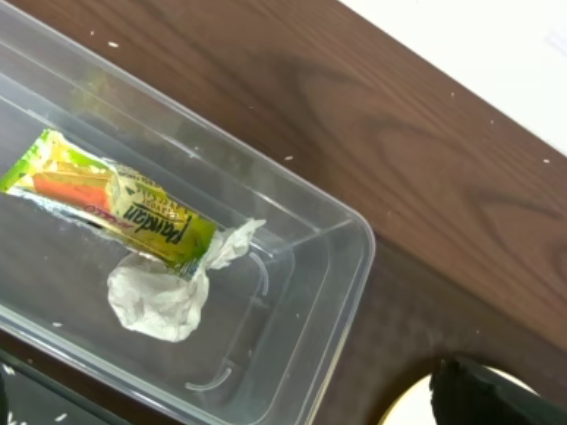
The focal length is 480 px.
From the camera, how far is the spot at pixel [399, 236]? Use cm. Digits only.
40.0
From the camera, how far is the spot at pixel [550, 44]? Use cm. Digits only.
41.7
From the camera, how far is the spot at pixel [199, 65]? Use cm. Digits only.
37.5
From the camera, how far is the spot at pixel [156, 326]? Use cm. Digits only.
28.4
From the camera, how far is the spot at pixel [309, 346]? Use cm. Digits only.
25.1
